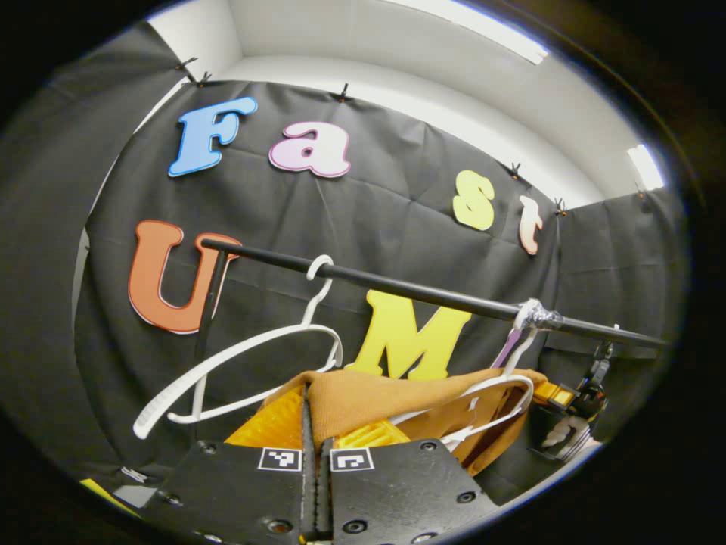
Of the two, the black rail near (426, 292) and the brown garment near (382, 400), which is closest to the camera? the brown garment
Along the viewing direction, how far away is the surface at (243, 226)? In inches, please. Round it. 20 inches
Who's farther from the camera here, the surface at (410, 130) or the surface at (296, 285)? the surface at (410, 130)
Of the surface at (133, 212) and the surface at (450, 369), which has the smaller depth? the surface at (133, 212)
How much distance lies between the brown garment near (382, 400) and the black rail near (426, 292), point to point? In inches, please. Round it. 5 inches
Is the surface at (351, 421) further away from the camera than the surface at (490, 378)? no
